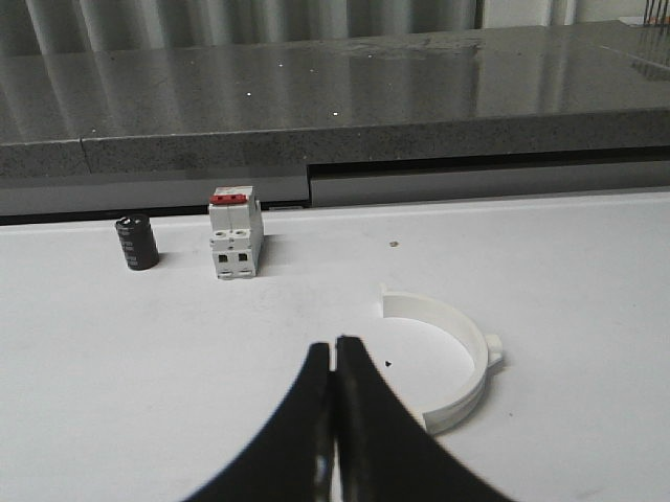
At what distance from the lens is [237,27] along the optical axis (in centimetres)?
103.7

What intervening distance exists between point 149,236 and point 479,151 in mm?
349

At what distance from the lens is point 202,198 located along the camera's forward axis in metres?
0.58

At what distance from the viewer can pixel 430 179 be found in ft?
1.93

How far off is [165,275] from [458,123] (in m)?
0.33

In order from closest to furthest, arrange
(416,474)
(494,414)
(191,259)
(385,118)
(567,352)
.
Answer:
(416,474) < (494,414) < (567,352) < (191,259) < (385,118)

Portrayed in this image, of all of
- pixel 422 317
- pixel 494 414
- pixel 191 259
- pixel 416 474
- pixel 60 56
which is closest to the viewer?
pixel 416 474

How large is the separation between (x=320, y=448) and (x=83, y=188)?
1.876ft

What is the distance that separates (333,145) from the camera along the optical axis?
54.9cm

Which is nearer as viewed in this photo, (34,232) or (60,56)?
(34,232)

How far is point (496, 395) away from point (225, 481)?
0.991 ft

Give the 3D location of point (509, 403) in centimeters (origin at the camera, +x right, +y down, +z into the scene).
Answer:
(11.2, 10.4, 32.7)

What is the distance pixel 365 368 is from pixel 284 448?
0.03 meters

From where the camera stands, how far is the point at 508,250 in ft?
1.60

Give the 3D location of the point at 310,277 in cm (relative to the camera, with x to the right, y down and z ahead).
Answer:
(-1.9, 3.5, 46.6)

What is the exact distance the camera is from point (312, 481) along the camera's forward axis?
0.212 feet

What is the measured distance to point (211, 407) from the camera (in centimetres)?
33.8

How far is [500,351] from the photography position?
0.35m

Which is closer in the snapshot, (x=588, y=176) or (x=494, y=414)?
(x=494, y=414)

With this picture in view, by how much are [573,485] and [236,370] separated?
21.9 cm

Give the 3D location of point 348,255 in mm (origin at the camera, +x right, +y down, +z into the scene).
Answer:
(16, 16, 496)

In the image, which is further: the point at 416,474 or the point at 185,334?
the point at 185,334

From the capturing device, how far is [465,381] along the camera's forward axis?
345mm
